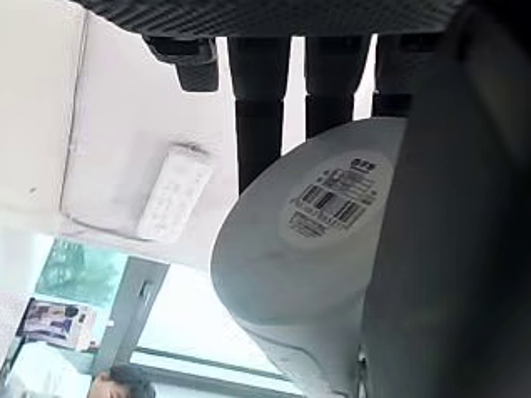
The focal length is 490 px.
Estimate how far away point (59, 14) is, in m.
0.556
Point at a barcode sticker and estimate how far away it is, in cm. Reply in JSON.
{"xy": [346, 189], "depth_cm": 11.9}
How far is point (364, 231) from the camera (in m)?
0.108
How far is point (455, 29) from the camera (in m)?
0.049
